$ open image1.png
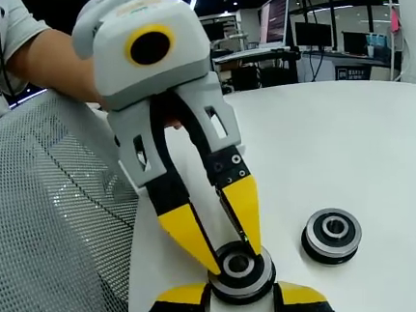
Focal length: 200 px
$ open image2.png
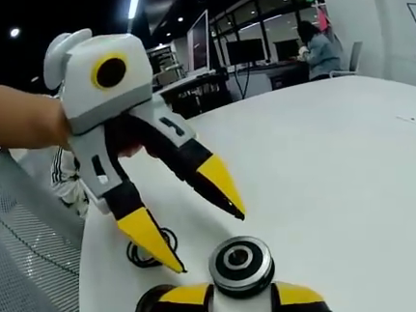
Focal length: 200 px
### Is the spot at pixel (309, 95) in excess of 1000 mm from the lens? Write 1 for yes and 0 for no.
0

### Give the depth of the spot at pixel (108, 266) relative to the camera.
166 mm

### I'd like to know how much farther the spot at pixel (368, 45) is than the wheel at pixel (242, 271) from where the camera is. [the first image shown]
1520 mm

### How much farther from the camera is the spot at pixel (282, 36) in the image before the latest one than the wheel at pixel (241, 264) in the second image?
482 mm

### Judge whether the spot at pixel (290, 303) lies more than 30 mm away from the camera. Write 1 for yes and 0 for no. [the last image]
1

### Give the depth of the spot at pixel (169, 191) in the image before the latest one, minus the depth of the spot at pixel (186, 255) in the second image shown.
-37 mm

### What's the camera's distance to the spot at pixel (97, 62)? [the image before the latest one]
97 mm

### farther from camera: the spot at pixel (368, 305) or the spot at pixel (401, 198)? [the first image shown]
the spot at pixel (401, 198)

